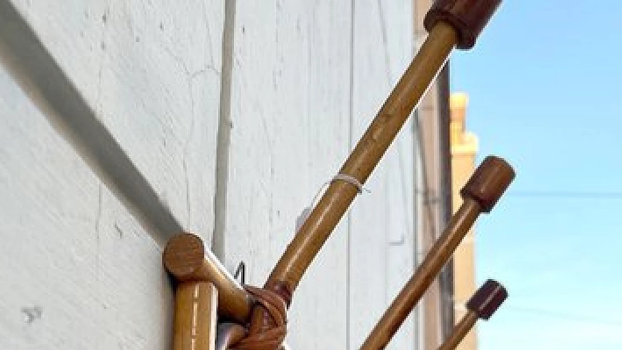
Width-wise, the dark stained bamboo tip at <489, 182> comes in at 2.6 cm.
Seen from the camera, the bamboo knot joint at <268, 328> lies at a depth of 79.2 cm.
Along the camera's viewing axis, the dark stained bamboo tip at <489, 182> is 98.8 cm out.
